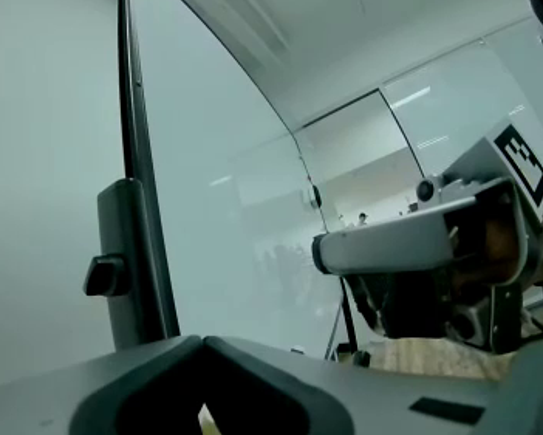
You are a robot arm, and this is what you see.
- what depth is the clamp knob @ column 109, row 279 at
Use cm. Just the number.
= 9.6
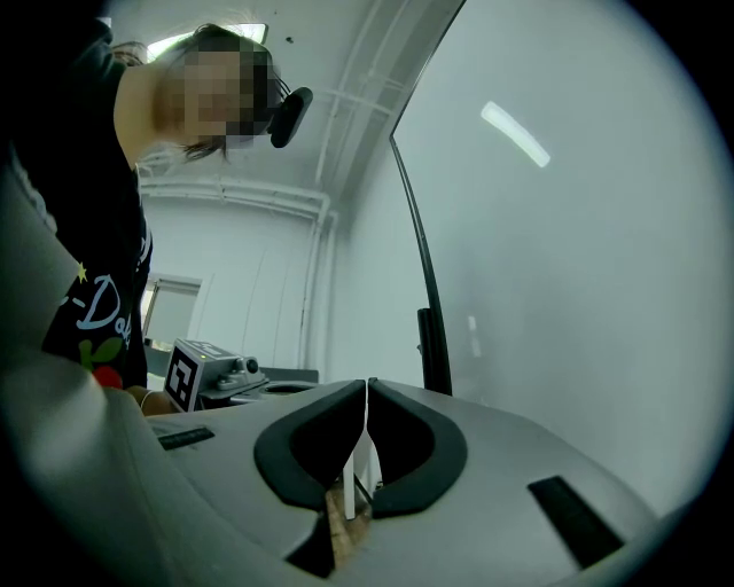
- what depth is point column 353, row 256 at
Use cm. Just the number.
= 178.7
